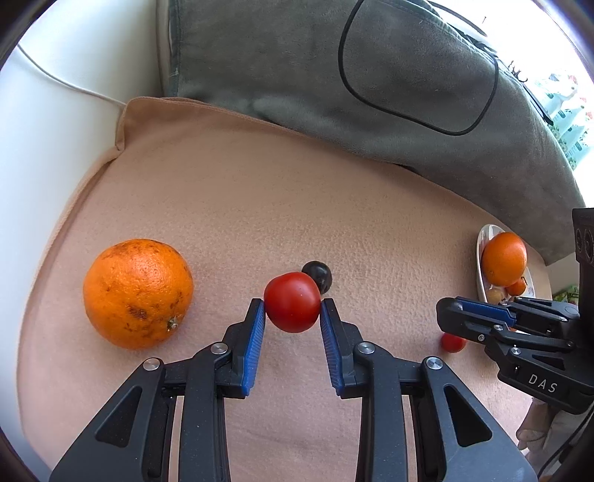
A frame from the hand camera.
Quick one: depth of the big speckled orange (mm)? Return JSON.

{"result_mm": 89}

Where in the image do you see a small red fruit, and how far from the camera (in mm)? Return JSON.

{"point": [453, 342], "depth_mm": 153}

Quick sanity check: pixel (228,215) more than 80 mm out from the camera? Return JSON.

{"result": true}

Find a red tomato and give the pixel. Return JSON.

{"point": [292, 297]}

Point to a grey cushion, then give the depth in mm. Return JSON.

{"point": [371, 74], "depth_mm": 155}

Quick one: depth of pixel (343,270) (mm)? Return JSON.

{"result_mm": 182}

